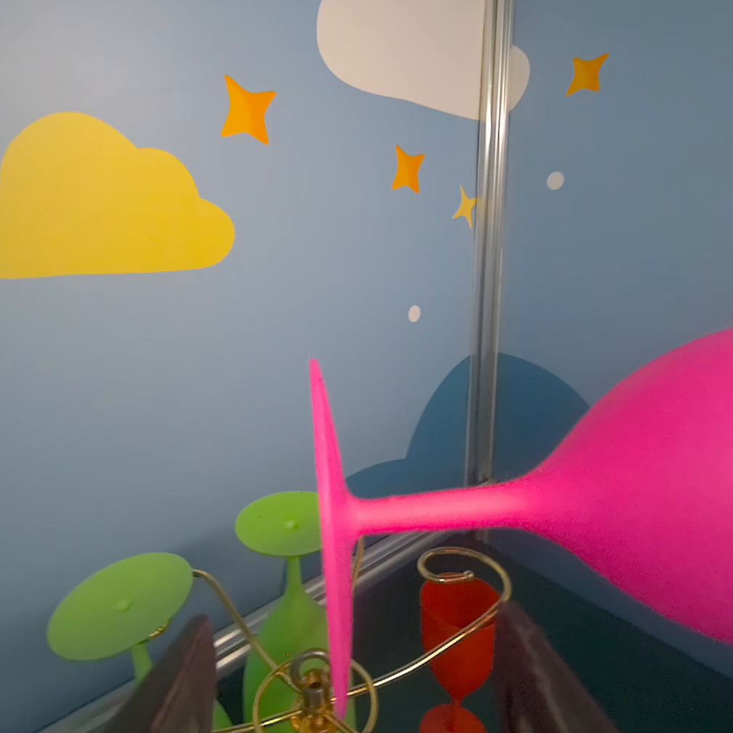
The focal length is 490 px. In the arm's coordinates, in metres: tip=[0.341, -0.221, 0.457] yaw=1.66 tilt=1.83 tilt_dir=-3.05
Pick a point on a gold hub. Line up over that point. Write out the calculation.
Gold hub: at (311, 697)
Going straight down, the gripper lands at: (345, 636)
Error right in the image ≈ -0.014 m
Error up in the image ≈ 0.102 m (as if seen from straight overhead; perspective puts the point's pixel below the landing spot)
Image right, in the arm's axes = (cos(yaw), sin(yaw)) = (cos(1.66), sin(1.66)) = (-0.089, 0.996)
Image up, in the arm's axes = (-sin(yaw), cos(yaw)) = (-0.996, -0.089)
Move = error right × image right + error up × image up = -0.014 × (-0.089, 0.996) + 0.102 × (-0.996, -0.089) = (-0.100, -0.023) m
Goal = tip + move = (0.341, -0.221) + (-0.100, -0.023) = (0.241, -0.244) m
Distance to move = √((-0.100)² + (-0.023)²) = 0.103 m
Lined up before the move (within 0.02 m)? 0.103 ≥ 0.02, so no
